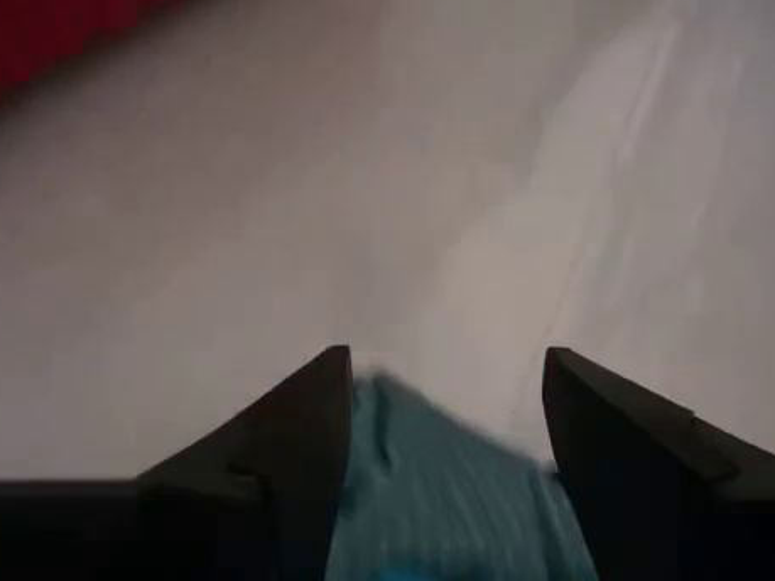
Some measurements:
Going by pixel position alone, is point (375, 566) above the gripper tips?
no
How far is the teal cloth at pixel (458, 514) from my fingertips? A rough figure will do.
around 13 cm
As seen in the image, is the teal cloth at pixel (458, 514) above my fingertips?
no
